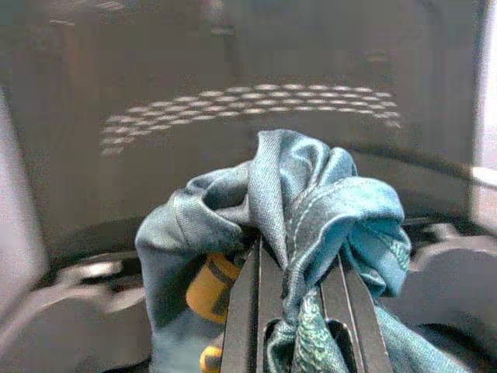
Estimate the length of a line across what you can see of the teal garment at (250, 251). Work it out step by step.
Actual size: about 8.6 cm
Edge pixels: (138, 251), (409, 251)
Size in pixels = 409 - 138 = 271 px
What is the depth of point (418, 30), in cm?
26.1
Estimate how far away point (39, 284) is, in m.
0.264
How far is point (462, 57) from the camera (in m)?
0.271
